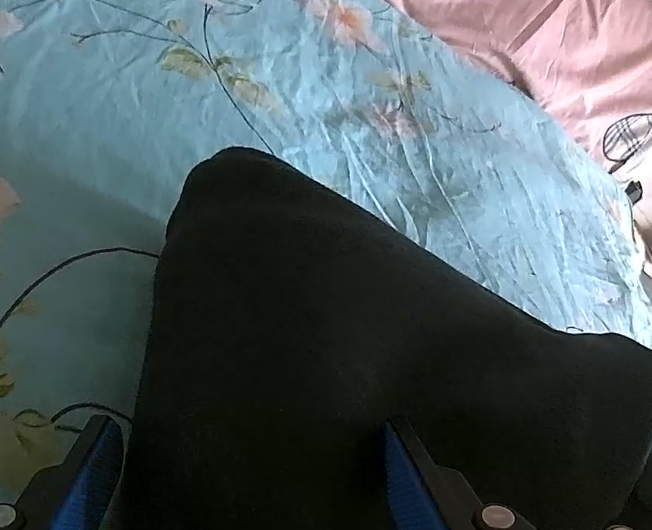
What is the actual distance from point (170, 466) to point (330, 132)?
25.1 centimetres

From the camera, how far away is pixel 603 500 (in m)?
0.132

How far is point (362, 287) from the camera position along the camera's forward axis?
0.138m

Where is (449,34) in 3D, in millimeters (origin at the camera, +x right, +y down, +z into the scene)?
(177, -312, 571)

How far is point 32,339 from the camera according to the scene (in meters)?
0.126

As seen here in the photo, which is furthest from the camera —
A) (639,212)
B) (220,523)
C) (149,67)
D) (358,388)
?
(639,212)

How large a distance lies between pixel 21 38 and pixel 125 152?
10.0 centimetres

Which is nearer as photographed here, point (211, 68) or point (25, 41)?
point (25, 41)

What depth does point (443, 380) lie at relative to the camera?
0.136 metres

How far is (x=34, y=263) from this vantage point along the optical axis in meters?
0.140

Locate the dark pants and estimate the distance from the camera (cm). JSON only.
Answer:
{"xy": [335, 399], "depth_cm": 11.6}

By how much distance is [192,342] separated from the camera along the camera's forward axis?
117mm

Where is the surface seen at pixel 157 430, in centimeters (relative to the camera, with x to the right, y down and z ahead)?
(-4.1, 4.1, 10.4)

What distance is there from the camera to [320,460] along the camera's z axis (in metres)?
0.106

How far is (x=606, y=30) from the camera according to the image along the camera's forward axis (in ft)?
1.955

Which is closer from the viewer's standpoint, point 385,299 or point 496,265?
point 385,299

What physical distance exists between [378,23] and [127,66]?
0.334m

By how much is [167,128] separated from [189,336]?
0.135 metres
